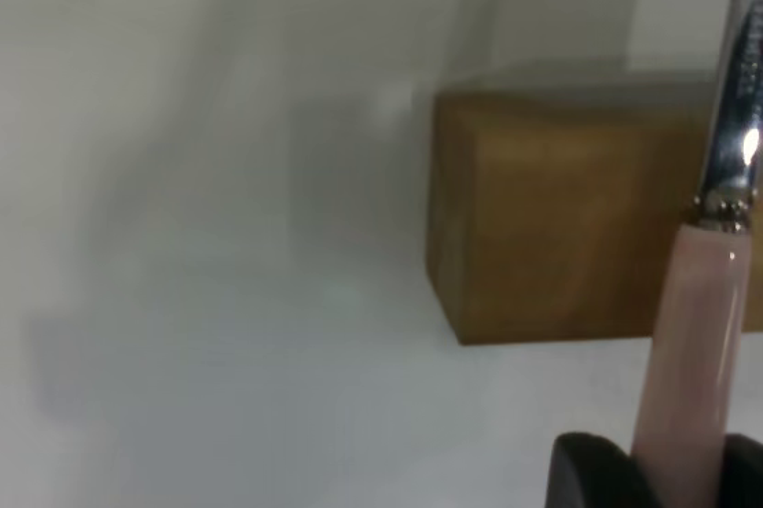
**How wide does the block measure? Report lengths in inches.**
Something like 1.6 inches.

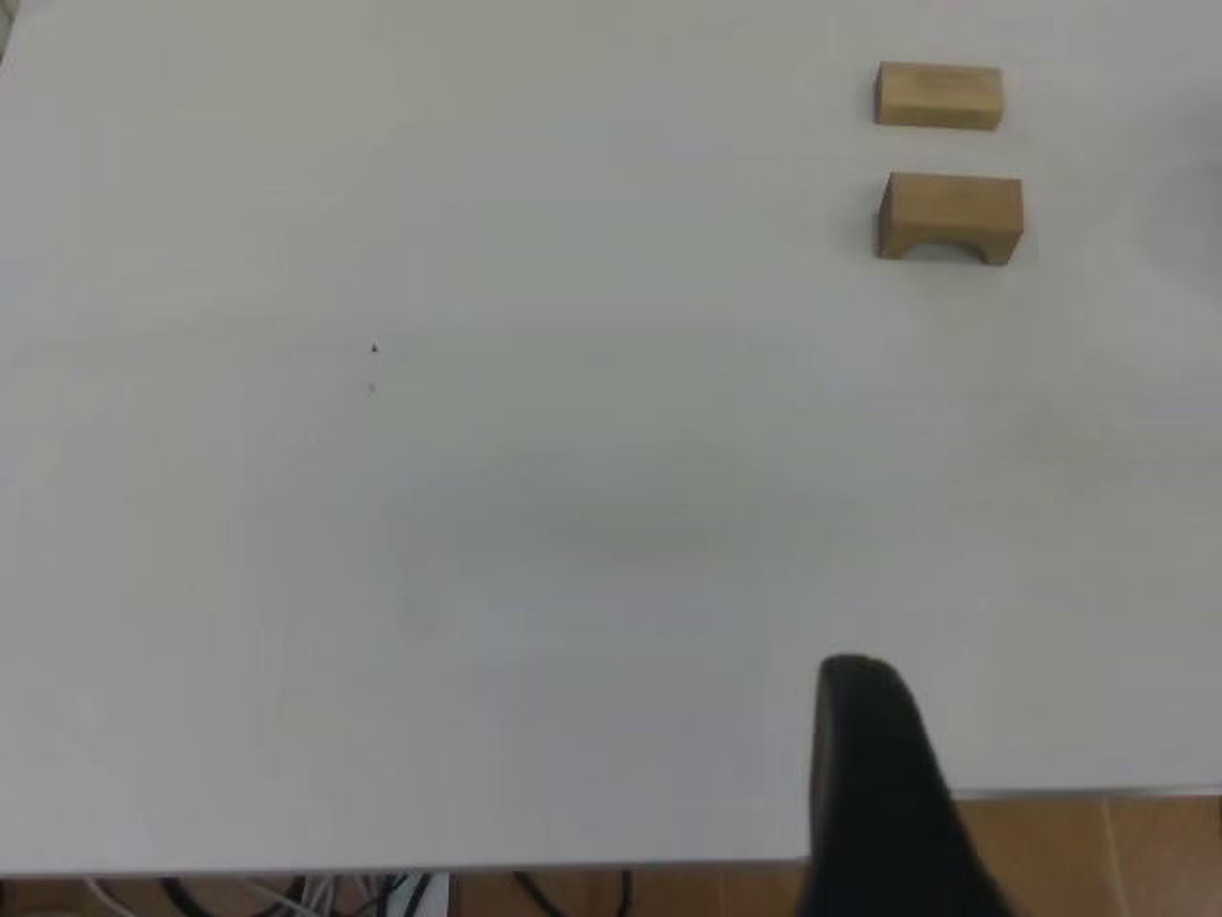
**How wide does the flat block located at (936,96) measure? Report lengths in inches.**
Something like 1.2 inches.

